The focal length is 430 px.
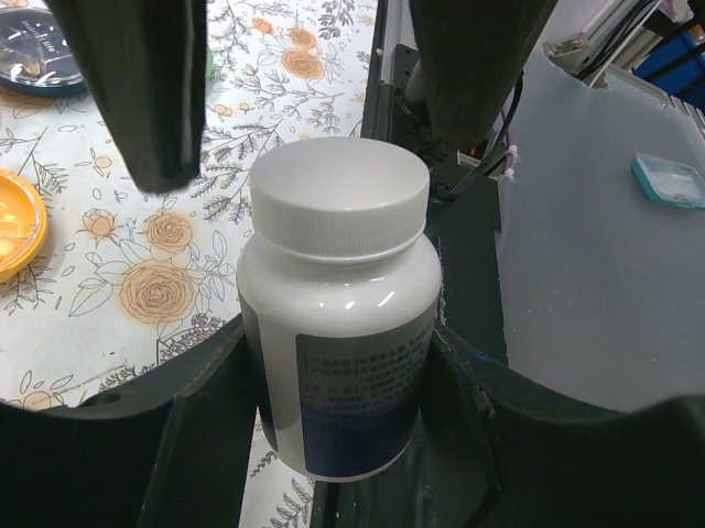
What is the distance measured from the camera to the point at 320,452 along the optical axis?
0.372 feet

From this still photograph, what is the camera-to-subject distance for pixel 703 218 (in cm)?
53.2

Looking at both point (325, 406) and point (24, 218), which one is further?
point (24, 218)

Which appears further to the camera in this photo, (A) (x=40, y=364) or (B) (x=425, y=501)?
(B) (x=425, y=501)

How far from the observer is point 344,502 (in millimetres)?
229

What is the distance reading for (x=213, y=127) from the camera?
320mm

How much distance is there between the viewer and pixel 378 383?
9.9cm

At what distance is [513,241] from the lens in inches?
14.99

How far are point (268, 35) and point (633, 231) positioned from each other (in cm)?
42.6

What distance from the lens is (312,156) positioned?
9.7 centimetres

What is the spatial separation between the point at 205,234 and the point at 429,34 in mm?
205

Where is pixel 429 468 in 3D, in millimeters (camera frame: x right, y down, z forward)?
(50, 118, 253)

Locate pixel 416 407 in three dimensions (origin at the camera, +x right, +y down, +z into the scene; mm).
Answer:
(21, 40, 123)

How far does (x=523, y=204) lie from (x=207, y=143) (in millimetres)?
292

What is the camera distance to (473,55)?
0.099m

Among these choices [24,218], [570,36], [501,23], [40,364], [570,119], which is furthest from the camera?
[570,36]

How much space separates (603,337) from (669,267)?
164 millimetres

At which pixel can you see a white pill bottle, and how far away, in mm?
(342,363), 93 mm
